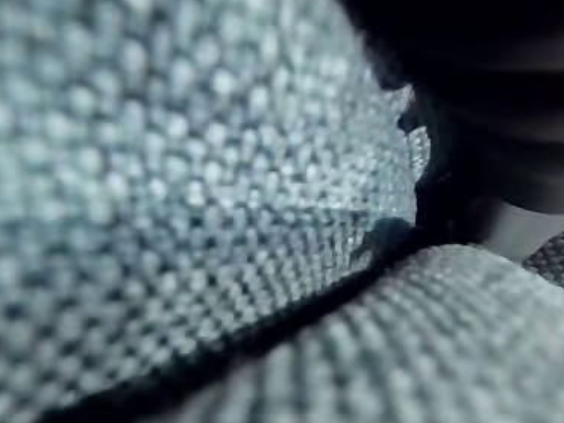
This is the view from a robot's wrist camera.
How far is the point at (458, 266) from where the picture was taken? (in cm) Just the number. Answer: 7.2
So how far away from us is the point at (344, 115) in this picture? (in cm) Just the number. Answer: 7.0
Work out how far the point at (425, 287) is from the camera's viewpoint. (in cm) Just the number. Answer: 6.7
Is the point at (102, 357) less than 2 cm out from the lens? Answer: nope
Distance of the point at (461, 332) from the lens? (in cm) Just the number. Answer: 5.8
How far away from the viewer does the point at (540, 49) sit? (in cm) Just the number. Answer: 6.0
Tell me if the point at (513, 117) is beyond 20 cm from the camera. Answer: nope
